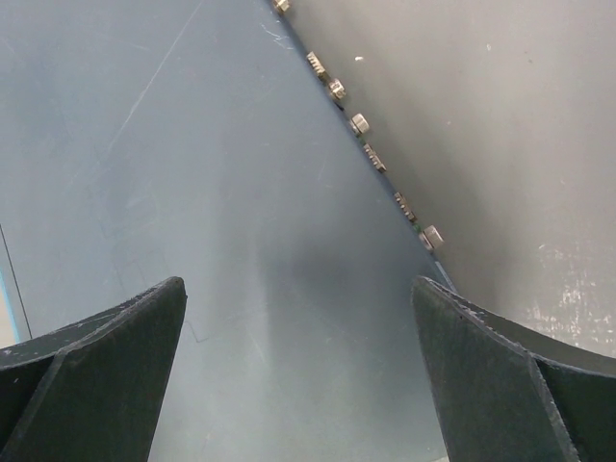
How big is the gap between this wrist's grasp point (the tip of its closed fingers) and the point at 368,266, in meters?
0.03

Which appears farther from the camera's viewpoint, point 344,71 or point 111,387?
point 344,71

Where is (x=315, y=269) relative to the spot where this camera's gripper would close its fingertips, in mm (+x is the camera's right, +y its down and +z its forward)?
(7, -4, 26)

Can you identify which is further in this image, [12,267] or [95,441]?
[12,267]

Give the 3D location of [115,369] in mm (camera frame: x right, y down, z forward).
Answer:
(-48, 33, 93)

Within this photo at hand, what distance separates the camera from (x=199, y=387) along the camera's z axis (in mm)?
200

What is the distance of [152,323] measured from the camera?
115 mm

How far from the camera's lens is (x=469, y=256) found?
0.607ft

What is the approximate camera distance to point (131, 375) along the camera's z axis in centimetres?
10.1

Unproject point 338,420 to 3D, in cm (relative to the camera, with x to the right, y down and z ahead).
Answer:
(1.3, 8.2, 16.6)

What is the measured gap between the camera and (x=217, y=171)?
20.2 centimetres

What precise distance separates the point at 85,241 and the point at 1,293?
10.2 centimetres

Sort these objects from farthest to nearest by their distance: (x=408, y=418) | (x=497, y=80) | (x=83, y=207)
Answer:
(x=83, y=207) > (x=497, y=80) > (x=408, y=418)

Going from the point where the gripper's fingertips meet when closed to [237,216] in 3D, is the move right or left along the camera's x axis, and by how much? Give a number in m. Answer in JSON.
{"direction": "left", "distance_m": 0.033}

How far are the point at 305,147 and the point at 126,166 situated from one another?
4.89 inches

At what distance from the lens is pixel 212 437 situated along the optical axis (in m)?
0.20

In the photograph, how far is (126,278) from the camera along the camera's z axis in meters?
0.23

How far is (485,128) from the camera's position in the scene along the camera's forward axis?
185 millimetres

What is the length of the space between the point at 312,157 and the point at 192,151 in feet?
0.24

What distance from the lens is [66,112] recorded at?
0.26 metres

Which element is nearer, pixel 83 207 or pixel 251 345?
pixel 251 345

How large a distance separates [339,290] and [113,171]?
0.17 metres

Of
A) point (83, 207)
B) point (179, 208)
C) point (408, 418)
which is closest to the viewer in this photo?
point (408, 418)

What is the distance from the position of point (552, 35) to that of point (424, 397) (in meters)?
0.17

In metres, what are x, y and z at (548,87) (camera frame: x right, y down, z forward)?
(0.112, -0.068, 0.174)

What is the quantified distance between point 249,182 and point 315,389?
105 millimetres

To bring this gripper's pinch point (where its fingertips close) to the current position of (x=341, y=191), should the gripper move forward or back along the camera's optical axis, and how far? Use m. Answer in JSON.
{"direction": "forward", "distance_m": 0.022}
